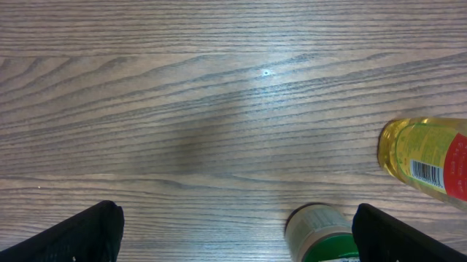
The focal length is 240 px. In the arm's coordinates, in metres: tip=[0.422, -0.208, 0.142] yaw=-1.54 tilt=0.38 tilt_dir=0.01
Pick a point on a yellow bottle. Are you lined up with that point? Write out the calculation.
Yellow bottle: pixel (422, 150)
Spot straight below the gripper: (232, 153)
Offset right in the image ≈ 0.148 m
Offset up in the image ≈ 0.013 m
Image right, in the arm's axes = (cos(yaw), sin(yaw)) = (cos(-1.54), sin(-1.54)) = (0.031, -1.000)
Image up, in the arm's axes = (-sin(yaw), cos(yaw)) = (1.000, 0.031)
Move = offset right × image right + offset up × image up = 0.148 × (0.031, -1.000) + 0.013 × (1.000, 0.031) = (0.018, -0.148) m
Target = tip + move = (0.422, -0.208) + (0.018, -0.148) = (0.440, -0.356) m
Distance to move = √(0.018² + (-0.148)²) = 0.149 m
Lined up (within 0.02 m)? 0.149 ≥ 0.02, so no
